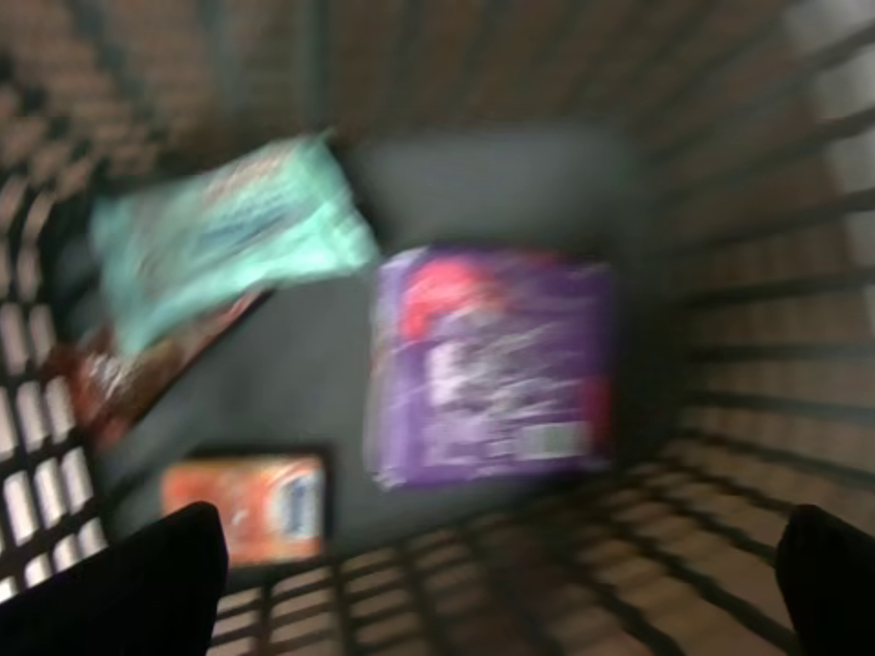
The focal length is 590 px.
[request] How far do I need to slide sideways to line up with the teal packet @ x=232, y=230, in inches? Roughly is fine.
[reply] 5 to the left
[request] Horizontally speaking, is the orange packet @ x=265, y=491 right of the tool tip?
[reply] no
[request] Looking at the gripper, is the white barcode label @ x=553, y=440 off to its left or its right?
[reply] right
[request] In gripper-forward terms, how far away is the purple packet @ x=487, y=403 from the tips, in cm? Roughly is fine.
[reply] 19
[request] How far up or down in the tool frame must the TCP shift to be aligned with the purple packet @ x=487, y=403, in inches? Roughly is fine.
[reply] 4 down
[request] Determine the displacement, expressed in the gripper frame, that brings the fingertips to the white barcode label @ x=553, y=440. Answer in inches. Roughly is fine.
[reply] 1 to the right, 5 down and 8 forward
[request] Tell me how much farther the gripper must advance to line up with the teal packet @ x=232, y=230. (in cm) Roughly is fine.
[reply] 20
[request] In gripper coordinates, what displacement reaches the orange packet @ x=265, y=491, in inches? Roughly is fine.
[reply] 5 to the left, 5 down and 7 forward
